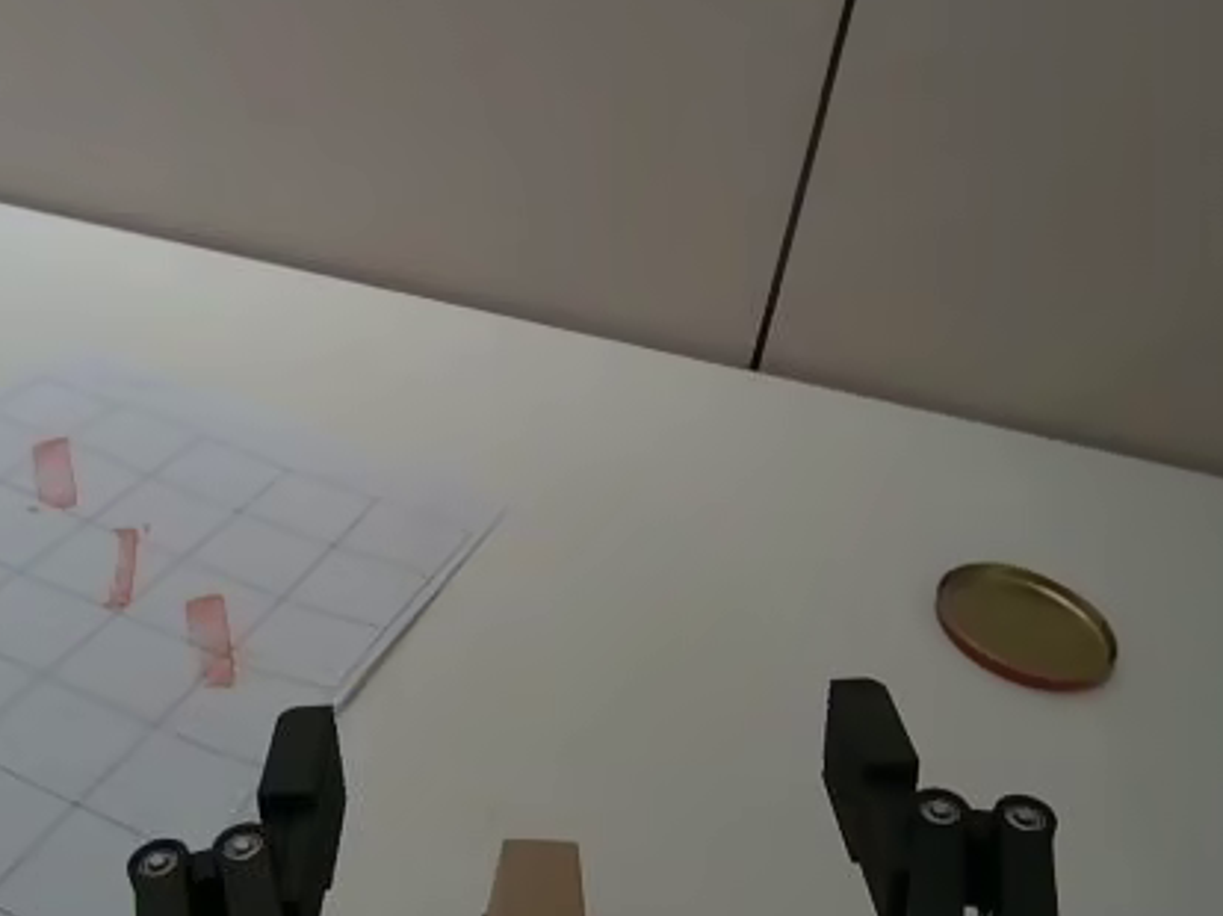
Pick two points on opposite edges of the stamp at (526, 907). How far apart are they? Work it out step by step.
Real size ≈ 2.1 cm
Edge pixels: (488, 907), (583, 907)
Size in pixels = 583 - 488 = 95 px
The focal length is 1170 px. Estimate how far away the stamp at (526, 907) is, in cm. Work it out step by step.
Depth = focal length × real size / size in pixels = 1170 × 2.1 / 95 = 25.9 cm
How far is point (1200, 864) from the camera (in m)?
0.336
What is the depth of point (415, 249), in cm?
57.0
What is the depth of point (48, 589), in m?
0.364
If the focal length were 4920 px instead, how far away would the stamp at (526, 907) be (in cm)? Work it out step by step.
Depth = focal length × real size / size in pixels = 4920 × 2.1 / 95 = 108.8 cm
